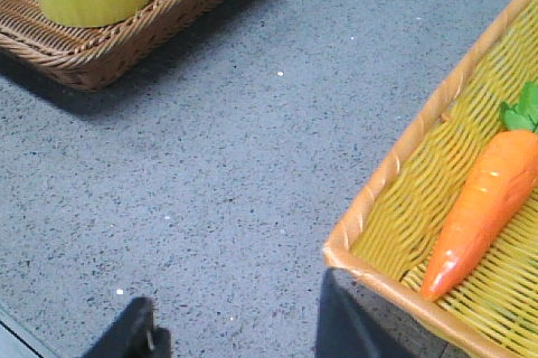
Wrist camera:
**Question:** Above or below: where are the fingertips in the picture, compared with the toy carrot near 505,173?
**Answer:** In the picture, the fingertips are below the toy carrot near 505,173.

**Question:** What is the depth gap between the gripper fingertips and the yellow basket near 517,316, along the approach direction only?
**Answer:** 17.6 centimeters along the approach axis.

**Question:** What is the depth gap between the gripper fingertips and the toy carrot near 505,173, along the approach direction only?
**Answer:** 22.8 centimeters along the approach axis.

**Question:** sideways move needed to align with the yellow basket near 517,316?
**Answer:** Estimate: 16.1 centimeters right.

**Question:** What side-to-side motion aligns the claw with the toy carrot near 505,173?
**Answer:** That's 16.7 centimeters right.

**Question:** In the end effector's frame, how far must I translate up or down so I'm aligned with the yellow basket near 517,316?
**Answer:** The gripper should go 11.3 centimeters down.

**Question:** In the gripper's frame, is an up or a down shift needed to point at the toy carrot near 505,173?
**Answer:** You'd move down.

